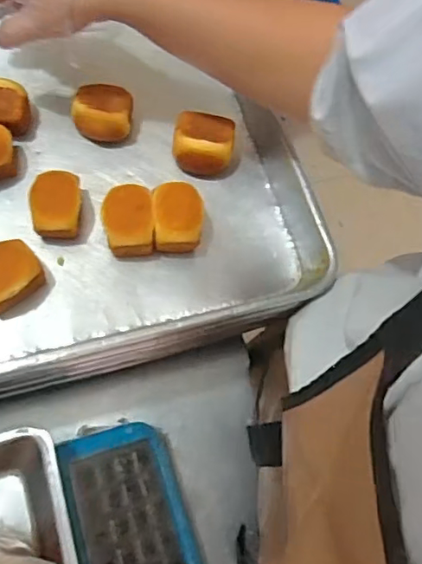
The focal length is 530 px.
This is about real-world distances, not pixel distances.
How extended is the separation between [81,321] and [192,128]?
0.20 m

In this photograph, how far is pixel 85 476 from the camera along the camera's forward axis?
1.527 feet

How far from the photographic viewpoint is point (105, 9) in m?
0.39

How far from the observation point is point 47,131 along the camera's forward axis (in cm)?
51.2

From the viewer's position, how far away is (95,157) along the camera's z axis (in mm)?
509

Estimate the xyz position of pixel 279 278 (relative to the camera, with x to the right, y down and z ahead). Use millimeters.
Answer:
(58, -7, 498)

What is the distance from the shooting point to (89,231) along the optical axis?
490 millimetres

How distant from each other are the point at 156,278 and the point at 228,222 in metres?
0.09

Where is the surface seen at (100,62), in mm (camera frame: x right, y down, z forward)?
(-116, -231, 521)

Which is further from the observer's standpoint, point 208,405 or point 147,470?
point 208,405

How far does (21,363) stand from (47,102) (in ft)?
0.92

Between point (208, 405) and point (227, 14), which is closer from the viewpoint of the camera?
point (227, 14)

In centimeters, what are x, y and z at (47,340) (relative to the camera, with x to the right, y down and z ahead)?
(-14.3, 4.9, 45.1)

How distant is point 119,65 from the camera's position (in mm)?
528

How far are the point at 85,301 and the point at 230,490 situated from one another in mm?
239

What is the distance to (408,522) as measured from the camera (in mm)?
233

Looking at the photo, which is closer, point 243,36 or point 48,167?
point 243,36

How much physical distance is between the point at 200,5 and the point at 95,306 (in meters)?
0.27

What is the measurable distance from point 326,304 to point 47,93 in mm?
346

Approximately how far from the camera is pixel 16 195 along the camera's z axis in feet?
1.60

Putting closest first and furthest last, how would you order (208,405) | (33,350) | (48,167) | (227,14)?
(227,14) < (33,350) < (48,167) < (208,405)

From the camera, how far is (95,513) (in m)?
0.46

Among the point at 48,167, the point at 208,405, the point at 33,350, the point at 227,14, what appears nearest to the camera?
the point at 227,14
